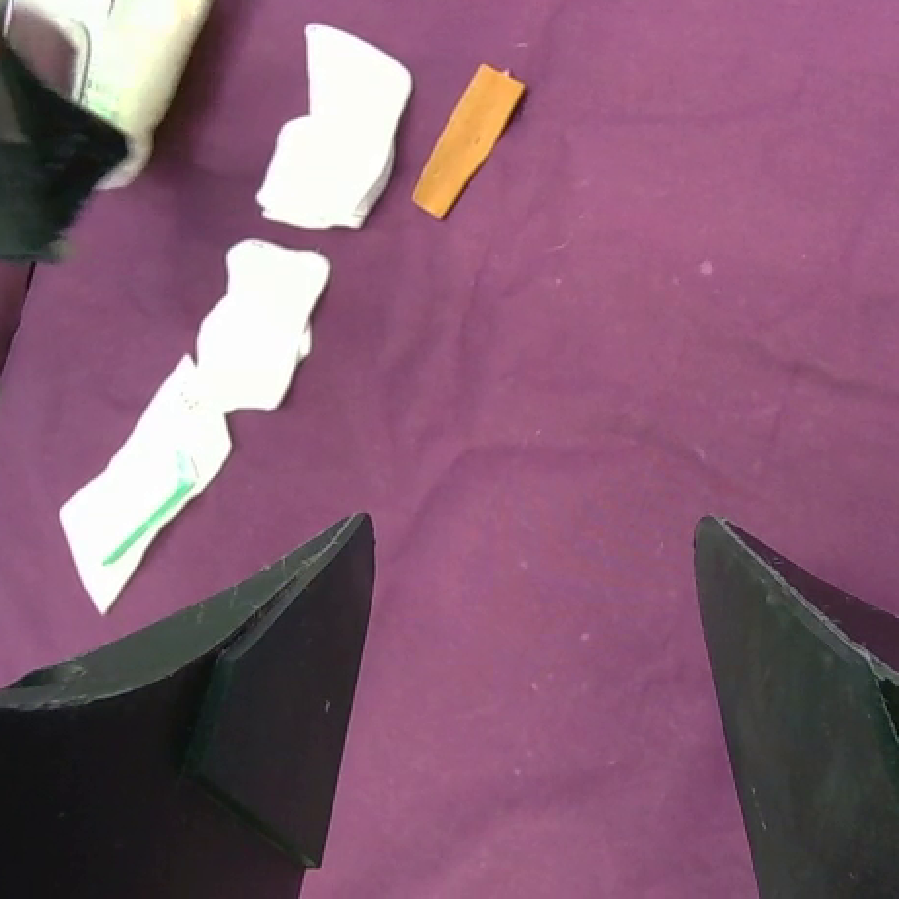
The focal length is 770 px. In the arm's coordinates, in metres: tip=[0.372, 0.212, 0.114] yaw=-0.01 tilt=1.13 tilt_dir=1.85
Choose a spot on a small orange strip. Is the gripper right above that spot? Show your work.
Small orange strip: pixel (488, 104)
Going straight down, the gripper lands at: (697, 549)
Gap right in the image: about -0.071 m
Gap up in the image: about 0.163 m
Image right, in the arm's axes = (cos(yaw), sin(yaw)) = (cos(-0.01), sin(-0.01)) = (1.000, -0.010)
Image up, in the arm's axes = (-sin(yaw), cos(yaw)) = (0.010, 1.000)
Move = gap right * image right + gap up * image up = -0.071 * (1.000, -0.010) + 0.163 * (0.010, 1.000) = (-0.069, 0.164) m
Goal = tip + move = (0.372, 0.212) + (-0.069, 0.164) = (0.303, 0.376) m
Length of the move = sqrt((-0.069)^2 + 0.164^2) = 0.178 m
Lined up (within 0.02 m)? 0.178 >= 0.02, so no
